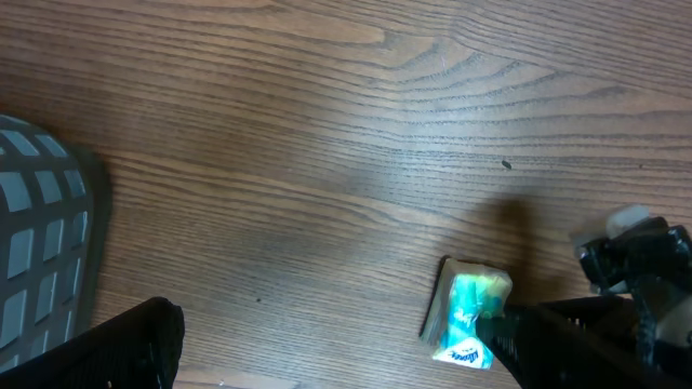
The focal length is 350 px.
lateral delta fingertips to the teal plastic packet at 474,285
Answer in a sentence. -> With respect to the gripper tips, the lateral displacement of the teal plastic packet at 474,285 is 9.4 centimetres right.
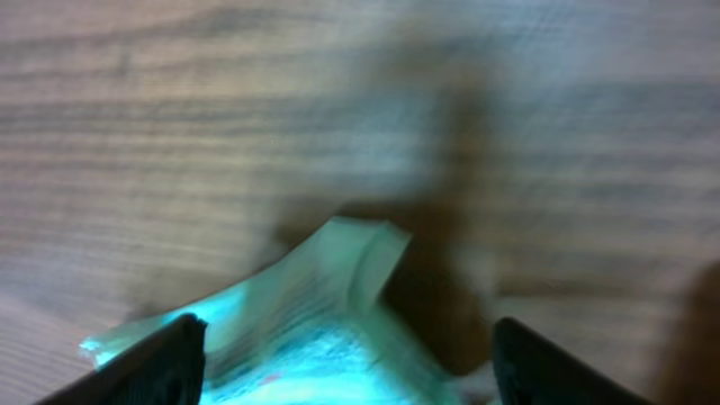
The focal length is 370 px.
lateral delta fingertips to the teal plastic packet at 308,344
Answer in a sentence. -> With respect to the gripper tips, the lateral displacement of the teal plastic packet at 308,344 is 1.3 centimetres left.
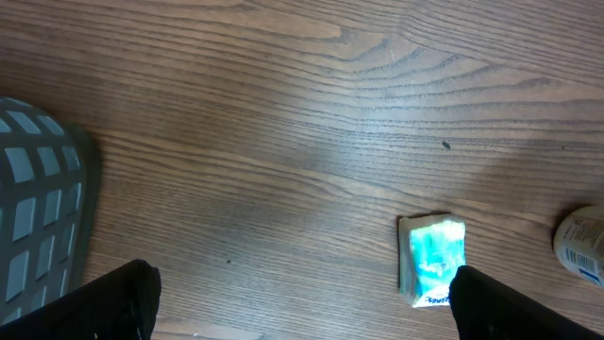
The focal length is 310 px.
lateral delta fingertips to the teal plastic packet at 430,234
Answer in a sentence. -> With respect to the gripper tips, the lateral displacement of the teal plastic packet at 430,234 is 10.5 centimetres right.
